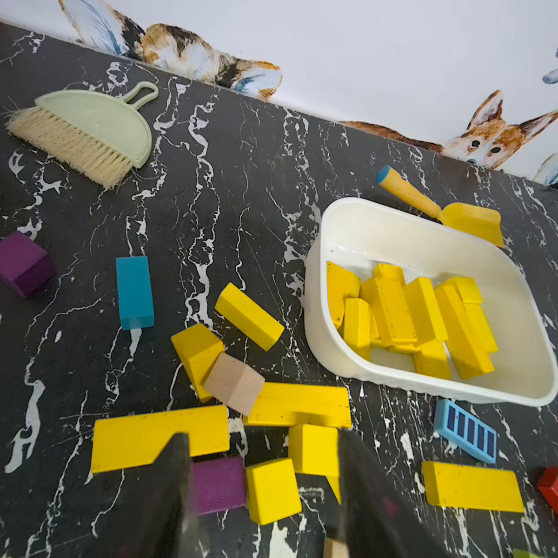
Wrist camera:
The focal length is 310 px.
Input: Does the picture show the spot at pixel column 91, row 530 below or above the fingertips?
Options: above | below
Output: below
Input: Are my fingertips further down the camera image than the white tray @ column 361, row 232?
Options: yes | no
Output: yes
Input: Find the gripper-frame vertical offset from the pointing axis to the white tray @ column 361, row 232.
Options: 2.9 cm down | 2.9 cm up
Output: 2.9 cm down
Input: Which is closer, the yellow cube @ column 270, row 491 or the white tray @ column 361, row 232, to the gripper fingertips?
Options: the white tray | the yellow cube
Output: the yellow cube
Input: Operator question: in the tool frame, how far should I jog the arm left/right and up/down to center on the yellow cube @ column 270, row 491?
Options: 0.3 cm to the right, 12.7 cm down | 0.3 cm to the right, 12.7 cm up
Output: 0.3 cm to the right, 12.7 cm down
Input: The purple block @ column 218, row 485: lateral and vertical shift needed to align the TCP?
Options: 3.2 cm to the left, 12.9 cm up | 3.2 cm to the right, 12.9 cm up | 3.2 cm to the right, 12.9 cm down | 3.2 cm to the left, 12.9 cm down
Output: 3.2 cm to the left, 12.9 cm down
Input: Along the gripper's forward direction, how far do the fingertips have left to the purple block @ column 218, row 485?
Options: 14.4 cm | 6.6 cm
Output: 6.6 cm
